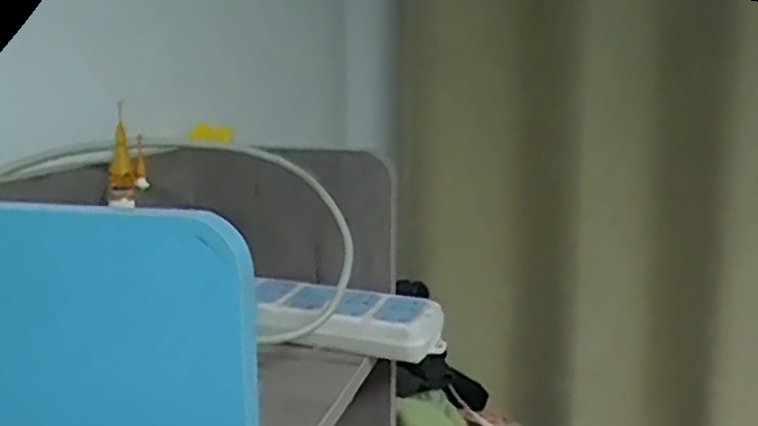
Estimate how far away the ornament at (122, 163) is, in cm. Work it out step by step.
Edges: (123, 99), (116, 207)
Actual span ≈ 7.0 cm
Apparent span = √((123 − 116)² + (207 − 99)²) = 108 px
Focal length ≈ 740 px
Distance from the camera = focal length × actual span / apparent span = 740 × 7.0 / 108 = 48.0 cm
